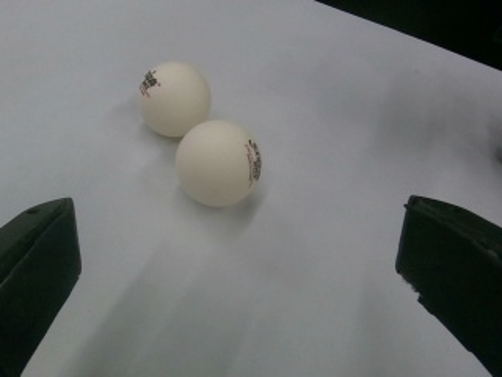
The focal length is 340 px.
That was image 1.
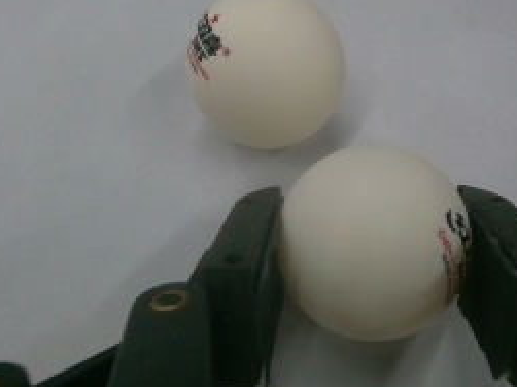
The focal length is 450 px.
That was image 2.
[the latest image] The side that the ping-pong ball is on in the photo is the right.
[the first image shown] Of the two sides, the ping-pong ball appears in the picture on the left.
